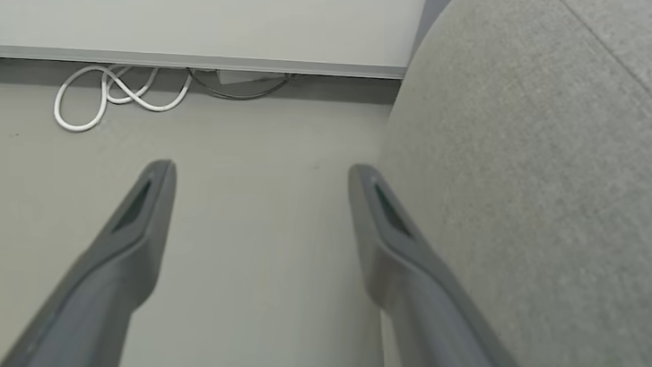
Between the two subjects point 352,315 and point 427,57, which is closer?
point 427,57

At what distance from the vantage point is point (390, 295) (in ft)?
0.273

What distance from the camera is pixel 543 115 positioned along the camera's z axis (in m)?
0.180

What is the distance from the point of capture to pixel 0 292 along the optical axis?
412 millimetres

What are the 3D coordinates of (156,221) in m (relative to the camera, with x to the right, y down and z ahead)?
(-0.035, 0.008, 0.087)

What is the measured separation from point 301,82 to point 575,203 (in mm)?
616

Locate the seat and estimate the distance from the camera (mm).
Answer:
(638, 192), 138 mm

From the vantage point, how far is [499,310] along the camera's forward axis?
17.0 cm

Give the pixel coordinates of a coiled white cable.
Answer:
(117, 98)

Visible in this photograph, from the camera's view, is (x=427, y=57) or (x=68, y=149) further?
(x=68, y=149)

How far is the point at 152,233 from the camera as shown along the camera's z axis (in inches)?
3.28

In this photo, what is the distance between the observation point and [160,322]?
422mm

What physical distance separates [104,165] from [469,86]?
48.2cm

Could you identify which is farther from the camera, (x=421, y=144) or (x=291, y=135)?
(x=291, y=135)

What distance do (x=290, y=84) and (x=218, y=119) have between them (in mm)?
146

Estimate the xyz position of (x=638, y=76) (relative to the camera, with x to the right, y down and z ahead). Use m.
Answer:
(0.106, -0.037, 0.161)

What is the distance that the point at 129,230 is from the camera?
0.082 meters

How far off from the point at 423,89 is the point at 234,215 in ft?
1.006

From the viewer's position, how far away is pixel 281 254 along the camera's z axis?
49.7 cm
